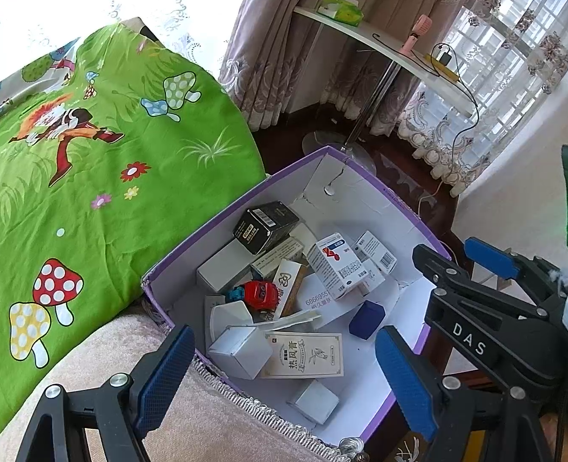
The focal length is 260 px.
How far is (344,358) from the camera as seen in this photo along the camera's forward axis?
316 mm

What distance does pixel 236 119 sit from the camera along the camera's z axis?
317 mm

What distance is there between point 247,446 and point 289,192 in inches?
12.60

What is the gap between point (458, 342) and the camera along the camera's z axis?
9.3cm

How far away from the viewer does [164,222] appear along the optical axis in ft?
0.767

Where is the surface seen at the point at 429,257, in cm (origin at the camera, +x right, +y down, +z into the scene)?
(9.9, 1.6, 15.8)

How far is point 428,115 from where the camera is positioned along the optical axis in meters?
1.258

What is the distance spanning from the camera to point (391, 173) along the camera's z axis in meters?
1.464

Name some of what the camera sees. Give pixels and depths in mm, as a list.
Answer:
- dark blue cube (367, 319): 324 mm
- beige fringed cover (221, 442): 101 mm
- white-blue medicine box (333, 265): 300 mm
- green cartoon-print bedspread (76, 199): 219 mm
- purple-rimmed white cardboard box (391, 204): 350 mm
- flat beige herbal box (304, 355): 258 mm

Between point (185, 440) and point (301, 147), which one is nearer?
point (185, 440)

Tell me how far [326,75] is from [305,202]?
1.205 metres

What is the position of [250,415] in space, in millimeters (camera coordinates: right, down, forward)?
(-23, 122, 144)

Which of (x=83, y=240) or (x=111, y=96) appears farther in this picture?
(x=111, y=96)

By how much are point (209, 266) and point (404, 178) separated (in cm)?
148.9

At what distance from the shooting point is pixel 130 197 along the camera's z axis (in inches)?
9.39

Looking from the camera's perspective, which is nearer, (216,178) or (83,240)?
(83,240)

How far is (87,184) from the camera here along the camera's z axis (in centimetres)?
23.2

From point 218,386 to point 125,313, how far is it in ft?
0.355
